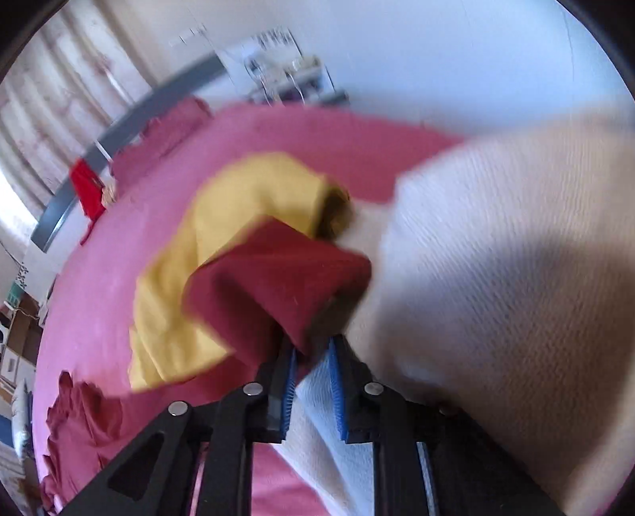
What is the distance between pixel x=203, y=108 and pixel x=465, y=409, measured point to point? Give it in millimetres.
About 1719 mm, straight-line.
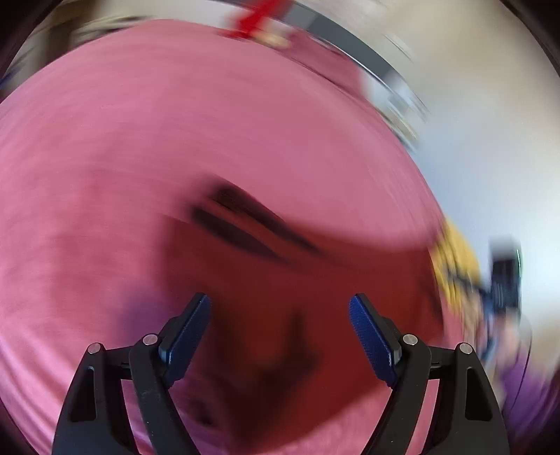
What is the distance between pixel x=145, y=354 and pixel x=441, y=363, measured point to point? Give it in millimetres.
About 113 mm, straight-line.
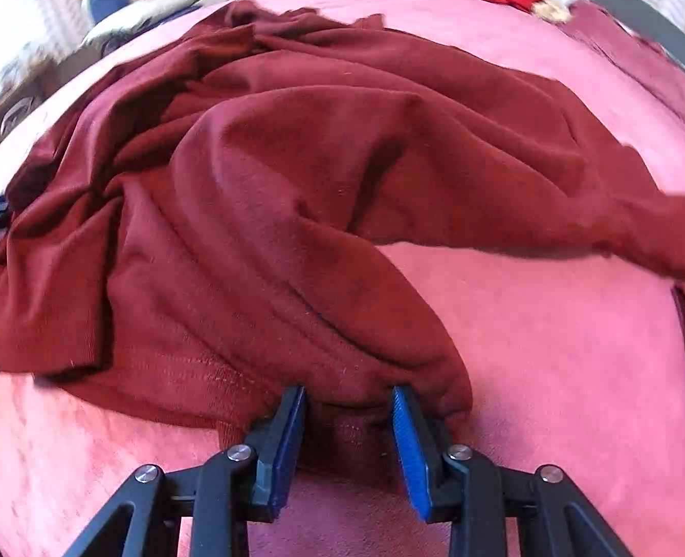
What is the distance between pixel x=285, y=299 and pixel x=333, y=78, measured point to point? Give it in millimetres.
About 135 mm, straight-line.
